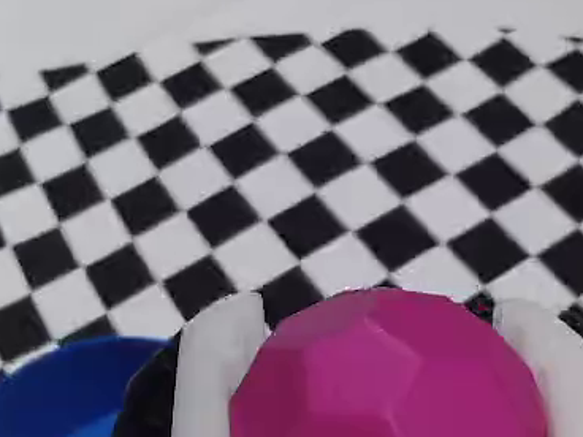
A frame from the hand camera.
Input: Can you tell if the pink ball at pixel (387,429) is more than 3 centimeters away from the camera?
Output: yes
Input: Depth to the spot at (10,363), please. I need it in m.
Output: 0.25
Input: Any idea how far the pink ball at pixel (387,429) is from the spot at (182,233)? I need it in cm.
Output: 21
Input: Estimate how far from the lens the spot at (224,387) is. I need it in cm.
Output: 9
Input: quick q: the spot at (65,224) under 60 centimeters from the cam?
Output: yes
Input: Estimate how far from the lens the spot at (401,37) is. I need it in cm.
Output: 32
